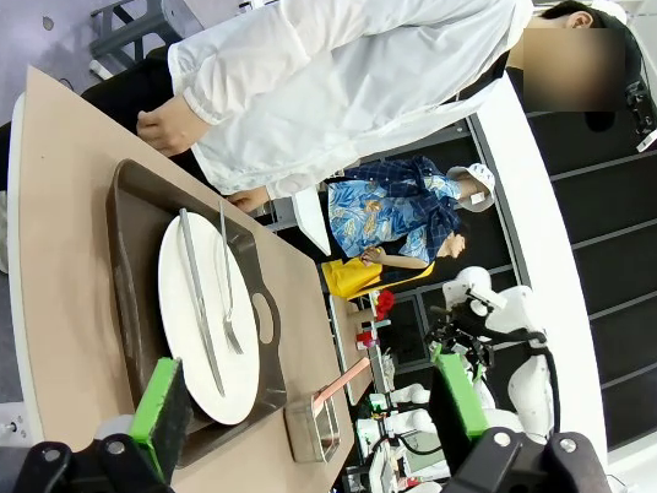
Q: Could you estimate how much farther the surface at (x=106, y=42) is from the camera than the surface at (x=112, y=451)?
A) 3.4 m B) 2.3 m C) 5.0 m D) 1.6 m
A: D
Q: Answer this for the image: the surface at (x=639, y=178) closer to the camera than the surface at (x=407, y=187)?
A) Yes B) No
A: B
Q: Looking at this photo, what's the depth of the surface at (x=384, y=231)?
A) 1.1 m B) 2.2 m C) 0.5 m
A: B
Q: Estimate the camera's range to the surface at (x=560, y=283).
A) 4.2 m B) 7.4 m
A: A
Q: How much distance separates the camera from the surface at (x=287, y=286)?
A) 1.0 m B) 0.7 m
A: A
